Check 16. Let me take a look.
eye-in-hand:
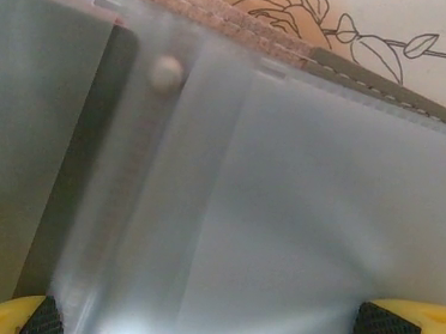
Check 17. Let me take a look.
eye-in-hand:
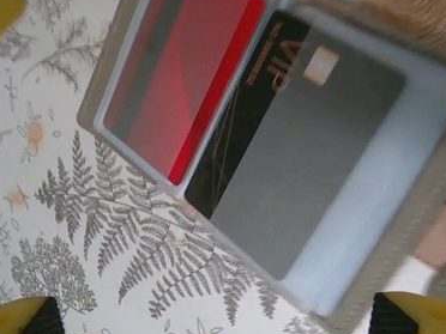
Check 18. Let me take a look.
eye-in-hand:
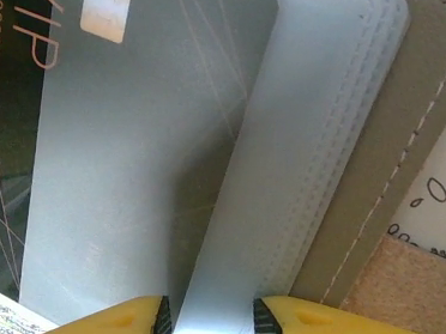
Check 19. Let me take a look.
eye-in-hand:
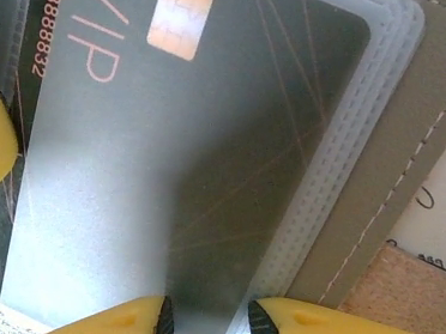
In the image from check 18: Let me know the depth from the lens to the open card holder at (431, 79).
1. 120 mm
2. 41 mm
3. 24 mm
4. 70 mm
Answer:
4
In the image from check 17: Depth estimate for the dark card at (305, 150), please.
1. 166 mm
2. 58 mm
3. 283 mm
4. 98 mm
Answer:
1
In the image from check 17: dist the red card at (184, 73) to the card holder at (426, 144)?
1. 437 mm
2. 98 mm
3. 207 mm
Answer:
2
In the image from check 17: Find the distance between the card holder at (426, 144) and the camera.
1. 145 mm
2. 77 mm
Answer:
1
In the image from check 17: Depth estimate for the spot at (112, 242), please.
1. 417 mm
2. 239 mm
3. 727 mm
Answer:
2
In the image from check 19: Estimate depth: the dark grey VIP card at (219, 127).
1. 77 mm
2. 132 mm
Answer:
1
